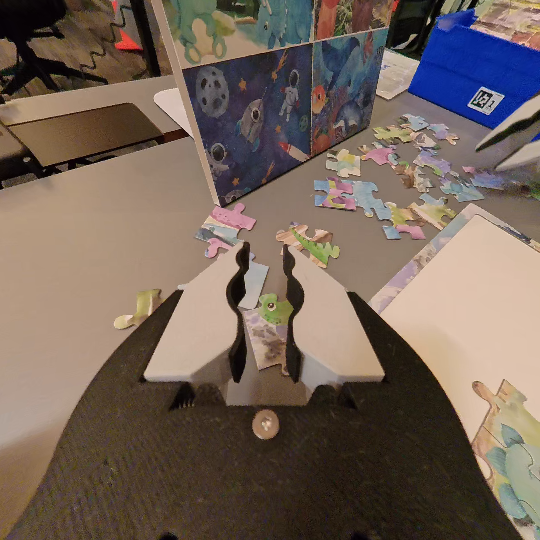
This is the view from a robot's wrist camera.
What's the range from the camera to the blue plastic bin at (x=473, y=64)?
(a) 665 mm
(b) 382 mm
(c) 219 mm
(b)
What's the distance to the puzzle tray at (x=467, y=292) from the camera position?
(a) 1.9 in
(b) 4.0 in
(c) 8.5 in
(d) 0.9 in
(c)
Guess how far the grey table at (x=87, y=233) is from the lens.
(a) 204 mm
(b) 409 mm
(a)
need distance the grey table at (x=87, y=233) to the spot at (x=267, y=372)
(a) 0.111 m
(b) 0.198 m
(b)
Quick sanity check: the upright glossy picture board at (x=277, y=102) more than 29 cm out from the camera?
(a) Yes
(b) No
(b)
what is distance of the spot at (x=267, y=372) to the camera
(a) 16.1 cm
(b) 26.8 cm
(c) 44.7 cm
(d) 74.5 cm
(a)
